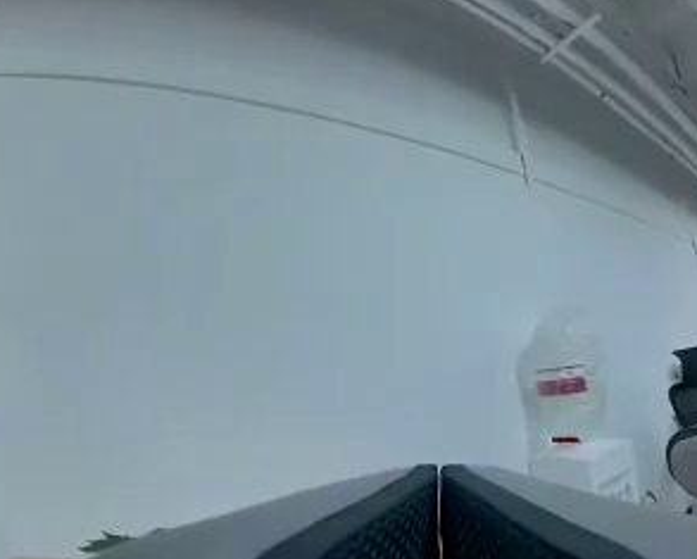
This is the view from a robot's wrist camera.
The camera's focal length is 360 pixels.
> Work out how far the spot at pixel (x=446, y=448) is from the camera's viewpoint. Answer in m.
1.051
> How far into the scene is the spot at pixel (x=298, y=386), counting from the camera? Answer in m.
0.976
> Distance between the spot at pixel (x=446, y=448) and the spot at pixel (x=595, y=124) please
Answer in m.
2.624
> In the actual world, the spot at pixel (x=688, y=448) is how far from the spot at pixel (x=667, y=34)? Answer in m.
3.726
> Guess how far the spot at pixel (x=595, y=124) is from the lens. Answer in m.
2.214
